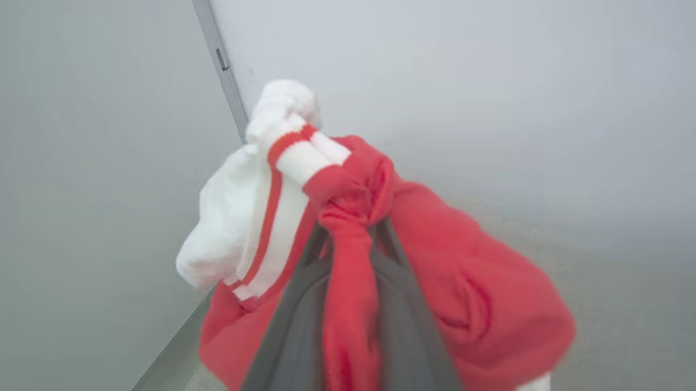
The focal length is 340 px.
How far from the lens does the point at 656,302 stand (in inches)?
12.36

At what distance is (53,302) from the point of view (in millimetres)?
434

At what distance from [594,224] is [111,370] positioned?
0.77 meters

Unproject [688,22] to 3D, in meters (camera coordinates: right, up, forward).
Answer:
(0.338, 0.173, 0.295)

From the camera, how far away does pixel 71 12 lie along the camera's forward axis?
1.220 feet

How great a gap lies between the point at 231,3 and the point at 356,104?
0.25 m

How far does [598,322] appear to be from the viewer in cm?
30.1

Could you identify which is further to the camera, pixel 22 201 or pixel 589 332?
pixel 22 201

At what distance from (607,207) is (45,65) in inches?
28.20

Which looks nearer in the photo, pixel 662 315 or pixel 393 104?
pixel 662 315

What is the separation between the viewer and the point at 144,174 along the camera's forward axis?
0.50 m

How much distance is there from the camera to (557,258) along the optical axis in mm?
340

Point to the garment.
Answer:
[479, 289]

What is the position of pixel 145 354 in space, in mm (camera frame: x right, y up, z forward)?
(-343, -269, 577)

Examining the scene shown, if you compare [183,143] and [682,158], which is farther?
[183,143]

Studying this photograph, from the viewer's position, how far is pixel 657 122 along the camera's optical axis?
357 mm

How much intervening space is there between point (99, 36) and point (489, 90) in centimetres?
48.6

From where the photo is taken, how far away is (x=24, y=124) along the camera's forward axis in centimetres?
36.3
